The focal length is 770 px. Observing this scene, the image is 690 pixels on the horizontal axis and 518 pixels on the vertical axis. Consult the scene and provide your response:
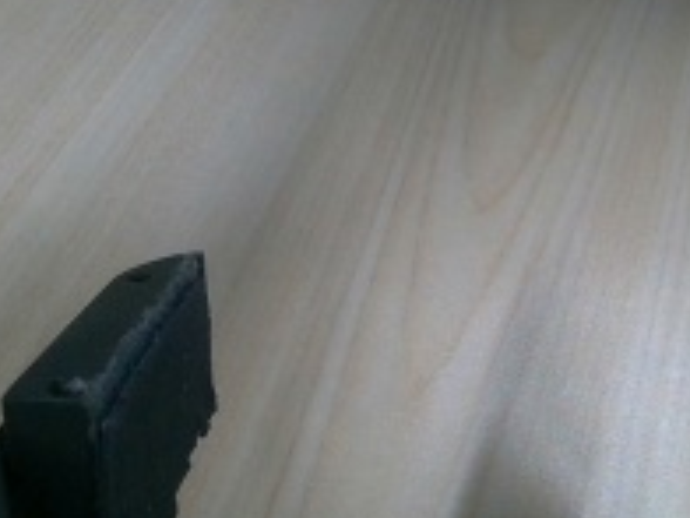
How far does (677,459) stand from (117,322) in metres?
0.101

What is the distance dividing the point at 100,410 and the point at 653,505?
0.099 meters

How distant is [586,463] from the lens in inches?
5.12

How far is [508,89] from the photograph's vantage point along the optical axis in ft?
0.556

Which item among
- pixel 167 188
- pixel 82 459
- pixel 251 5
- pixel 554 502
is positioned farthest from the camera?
pixel 251 5

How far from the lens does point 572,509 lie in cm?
12.6

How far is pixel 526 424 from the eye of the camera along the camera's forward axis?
0.434 ft

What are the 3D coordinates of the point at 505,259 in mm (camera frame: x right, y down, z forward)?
(32, 0, 148)

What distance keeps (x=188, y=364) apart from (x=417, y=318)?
2.33 inches

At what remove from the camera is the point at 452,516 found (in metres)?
0.124

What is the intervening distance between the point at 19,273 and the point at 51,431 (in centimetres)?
7.8

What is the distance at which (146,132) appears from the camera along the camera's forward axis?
15.5 centimetres

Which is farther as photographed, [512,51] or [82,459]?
[512,51]

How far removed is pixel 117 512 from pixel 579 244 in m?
0.108

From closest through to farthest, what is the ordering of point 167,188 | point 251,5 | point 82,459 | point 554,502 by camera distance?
1. point 82,459
2. point 554,502
3. point 167,188
4. point 251,5

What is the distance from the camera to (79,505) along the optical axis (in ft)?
0.227

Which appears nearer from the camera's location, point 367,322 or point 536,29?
point 367,322

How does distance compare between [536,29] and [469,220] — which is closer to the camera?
[469,220]

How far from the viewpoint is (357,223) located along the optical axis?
0.149 metres

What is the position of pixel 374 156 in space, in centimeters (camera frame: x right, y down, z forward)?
(0.6, -2.1, 15.7)

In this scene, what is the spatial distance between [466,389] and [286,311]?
35 millimetres

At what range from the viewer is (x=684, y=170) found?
163 mm

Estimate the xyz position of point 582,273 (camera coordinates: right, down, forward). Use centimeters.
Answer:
(4.7, 0.3, 14.8)
